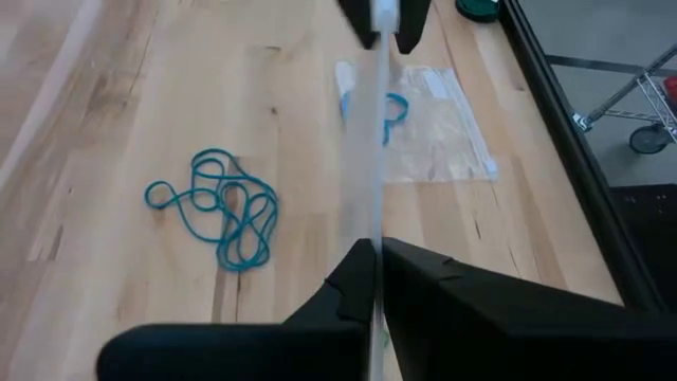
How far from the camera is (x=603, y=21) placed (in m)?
1.97

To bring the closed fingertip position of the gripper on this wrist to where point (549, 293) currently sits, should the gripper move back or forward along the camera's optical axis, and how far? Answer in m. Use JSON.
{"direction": "back", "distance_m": 0.054}

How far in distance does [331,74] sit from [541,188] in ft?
0.85

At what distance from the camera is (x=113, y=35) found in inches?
14.34

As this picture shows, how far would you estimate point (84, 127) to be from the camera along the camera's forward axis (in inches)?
12.01

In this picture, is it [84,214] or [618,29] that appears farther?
[618,29]

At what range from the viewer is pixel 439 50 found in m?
0.44

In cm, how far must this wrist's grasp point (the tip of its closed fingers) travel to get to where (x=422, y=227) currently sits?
21.3

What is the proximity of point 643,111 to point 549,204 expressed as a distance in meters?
1.28

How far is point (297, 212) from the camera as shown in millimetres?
299

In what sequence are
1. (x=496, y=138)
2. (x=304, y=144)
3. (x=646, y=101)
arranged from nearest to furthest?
(x=304, y=144)
(x=496, y=138)
(x=646, y=101)

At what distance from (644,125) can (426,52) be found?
160.2 centimetres

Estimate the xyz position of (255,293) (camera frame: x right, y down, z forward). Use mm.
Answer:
(-65, 77, 260)

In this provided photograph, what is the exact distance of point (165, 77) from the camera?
1.139 feet

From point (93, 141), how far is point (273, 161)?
158 millimetres

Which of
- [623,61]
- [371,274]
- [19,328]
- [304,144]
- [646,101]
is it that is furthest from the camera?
[623,61]

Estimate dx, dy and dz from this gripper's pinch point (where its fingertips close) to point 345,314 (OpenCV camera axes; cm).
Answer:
(-1.0, 0.3, -5.0)

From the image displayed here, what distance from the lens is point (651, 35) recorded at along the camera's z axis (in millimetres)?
1976

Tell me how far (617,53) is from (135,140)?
7.792ft

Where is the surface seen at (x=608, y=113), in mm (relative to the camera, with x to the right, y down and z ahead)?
(988, -289, 1245)

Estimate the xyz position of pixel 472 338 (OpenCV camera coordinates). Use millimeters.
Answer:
(19, 21, 48)

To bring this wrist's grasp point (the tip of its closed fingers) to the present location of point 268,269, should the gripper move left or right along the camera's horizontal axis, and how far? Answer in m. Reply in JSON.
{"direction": "left", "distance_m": 0.068}

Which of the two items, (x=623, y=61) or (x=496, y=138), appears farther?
(x=623, y=61)

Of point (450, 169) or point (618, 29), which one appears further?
point (618, 29)

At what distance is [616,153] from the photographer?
55.79 inches

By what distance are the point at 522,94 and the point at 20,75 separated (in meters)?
0.54

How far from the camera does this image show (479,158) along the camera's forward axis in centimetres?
36.4
